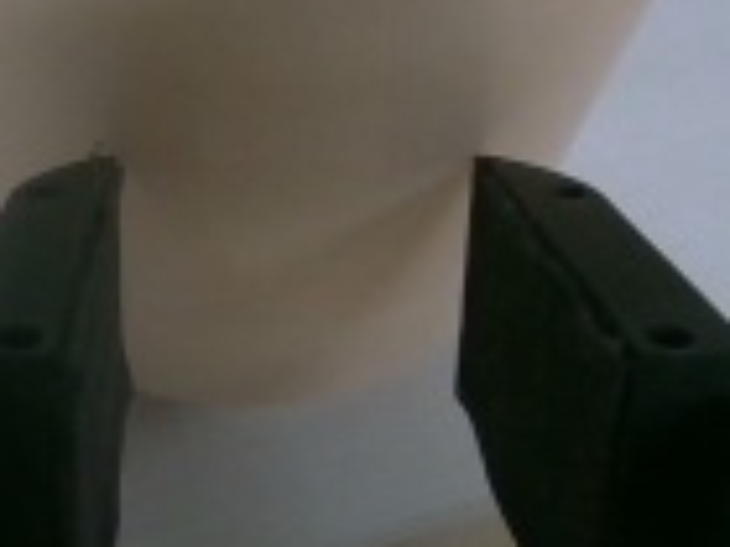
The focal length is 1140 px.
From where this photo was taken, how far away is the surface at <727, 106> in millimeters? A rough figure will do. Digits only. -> 201
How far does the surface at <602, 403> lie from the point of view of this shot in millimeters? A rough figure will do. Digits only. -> 78
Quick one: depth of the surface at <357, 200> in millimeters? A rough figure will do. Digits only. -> 101
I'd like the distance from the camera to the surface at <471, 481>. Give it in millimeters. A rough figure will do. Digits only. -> 156
